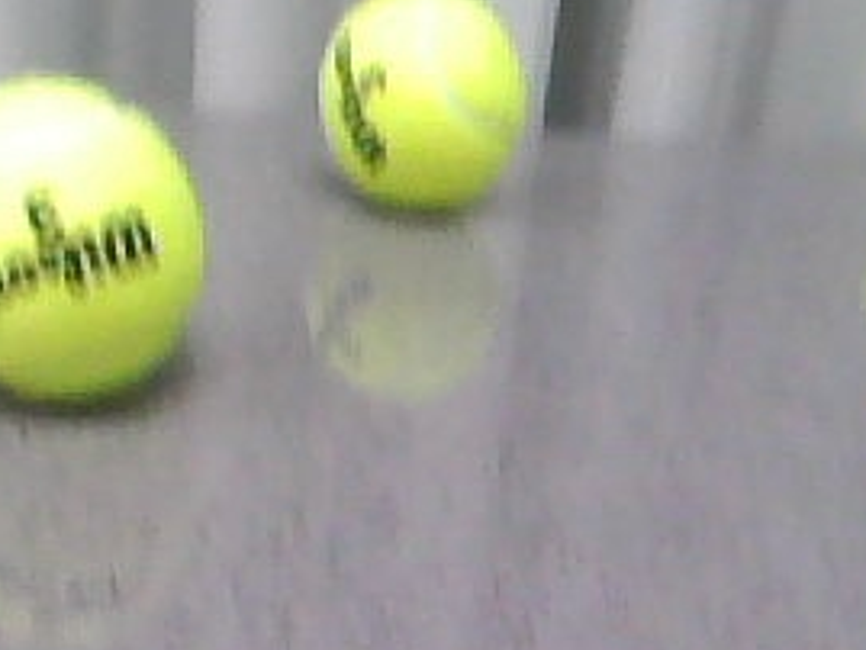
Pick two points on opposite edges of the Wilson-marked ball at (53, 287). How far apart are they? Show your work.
Real span ≈ 7.2 cm
Opposite edges: (53, 78), (53, 400)
Span in pixels = 400 - 78 = 322 px
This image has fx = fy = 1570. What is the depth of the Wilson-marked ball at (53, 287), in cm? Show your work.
Depth = focal length × real span / span in pixels = 1570 × 7.2 / 322 = 35.1 cm
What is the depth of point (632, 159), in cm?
61.1
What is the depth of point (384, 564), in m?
0.311
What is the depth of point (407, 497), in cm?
33.9
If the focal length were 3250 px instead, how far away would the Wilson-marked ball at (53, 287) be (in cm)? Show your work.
Depth = focal length × real span / span in pixels = 3250 × 7.2 / 322 = 72.7 cm
